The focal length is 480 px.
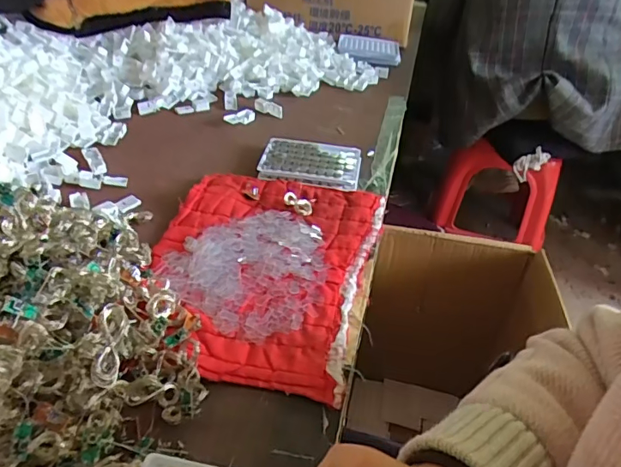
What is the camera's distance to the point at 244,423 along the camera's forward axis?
361 mm

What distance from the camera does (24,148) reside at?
23.59 inches

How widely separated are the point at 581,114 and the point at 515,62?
21.0 cm

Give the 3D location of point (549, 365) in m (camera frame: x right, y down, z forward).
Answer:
(0.160, 0.088, 0.323)

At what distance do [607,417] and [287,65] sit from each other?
833 mm

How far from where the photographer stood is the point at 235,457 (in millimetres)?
341

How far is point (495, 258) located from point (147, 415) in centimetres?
74.5

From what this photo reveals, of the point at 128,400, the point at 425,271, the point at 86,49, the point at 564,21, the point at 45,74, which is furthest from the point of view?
the point at 564,21

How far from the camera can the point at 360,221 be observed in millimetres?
564

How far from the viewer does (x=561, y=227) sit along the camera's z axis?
6.039 feet

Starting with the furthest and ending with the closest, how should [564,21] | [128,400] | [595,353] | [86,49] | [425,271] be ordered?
[564,21] → [425,271] → [86,49] → [128,400] → [595,353]

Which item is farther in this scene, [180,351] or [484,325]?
[484,325]

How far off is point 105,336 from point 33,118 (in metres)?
0.42

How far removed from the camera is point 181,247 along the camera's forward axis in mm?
503

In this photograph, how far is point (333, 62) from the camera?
38.24 inches

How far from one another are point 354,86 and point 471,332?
1.897ft

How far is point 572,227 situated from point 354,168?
153.5cm

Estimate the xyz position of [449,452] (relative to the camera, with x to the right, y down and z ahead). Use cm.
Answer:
(7.4, 11.6, 25.4)

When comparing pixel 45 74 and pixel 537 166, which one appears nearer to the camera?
pixel 45 74

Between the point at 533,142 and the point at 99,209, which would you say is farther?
the point at 533,142

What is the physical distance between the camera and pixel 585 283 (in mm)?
1576

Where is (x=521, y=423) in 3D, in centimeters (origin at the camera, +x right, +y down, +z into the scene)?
(12.2, 11.0, 27.8)

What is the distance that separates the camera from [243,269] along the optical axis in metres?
0.48
